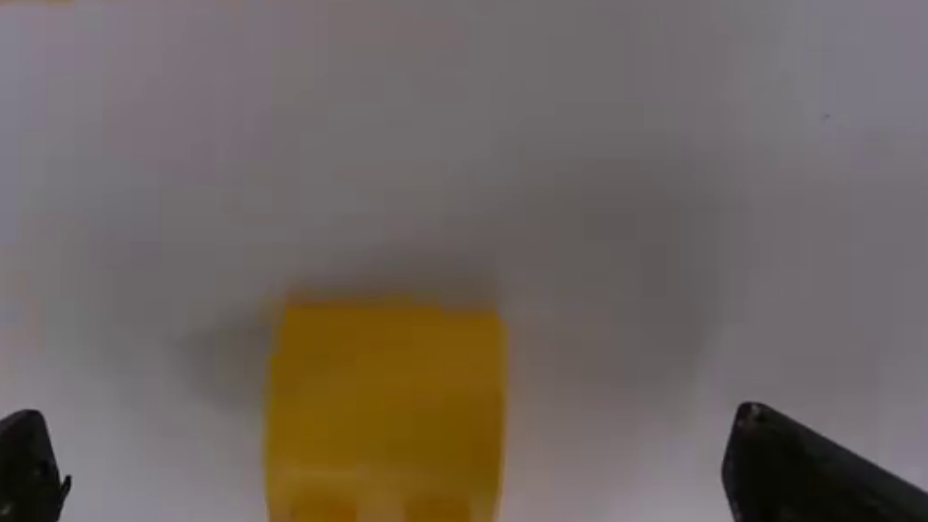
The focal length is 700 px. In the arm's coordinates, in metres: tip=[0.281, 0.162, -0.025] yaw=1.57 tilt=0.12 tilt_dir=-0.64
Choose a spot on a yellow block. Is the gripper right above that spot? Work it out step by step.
Yellow block: at (385, 406)
Spot straight below the gripper: (391, 447)
Offset right in the picture: about 0.000 m
Offset up in the picture: about 0.013 m
Picture right, in the arm's axes = (cos(yaw), sin(yaw)) = (cos(1.57), sin(1.57)) = (0.001, 1.000)
Picture up, in the arm's axes = (-sin(yaw), cos(yaw)) = (-1.000, 0.001)
Move = offset right * picture right + offset up * picture up = 0.000 * (0.001, 1.000) + 0.013 * (-1.000, 0.001) = (-0.013, 0.000) m
Goal = tip + move = (0.281, 0.162) + (-0.013, 0.000) = (0.268, 0.162) m
Distance to move = sqrt((-0.013)^2 + 0.000^2) = 0.013 m
Lined up (within 0.02 m)? 0.013 < 0.02, so yes
